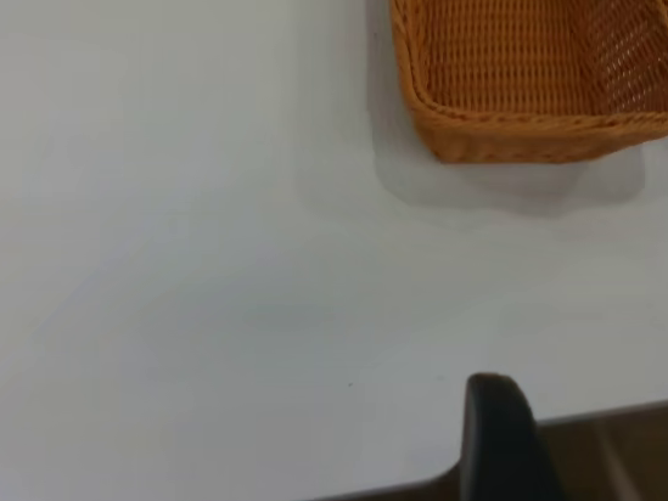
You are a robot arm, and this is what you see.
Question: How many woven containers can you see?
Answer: There is one woven container.

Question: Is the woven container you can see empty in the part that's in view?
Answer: Yes, it looks empty.

Question: What's farther from the viewpoint: the spot at pixel [314, 461] or the brown basket at [539, 54]? Answer in a sentence.
Answer: The brown basket at [539, 54] is further.

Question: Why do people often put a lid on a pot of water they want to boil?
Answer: To trap heat so it boils faster.

Question: What's the depth to the spot at pixel [525, 496]? I need it in mm. Answer in a sentence.
Answer: Its depth is about 88 millimetres.

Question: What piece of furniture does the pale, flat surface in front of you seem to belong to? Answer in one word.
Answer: Table

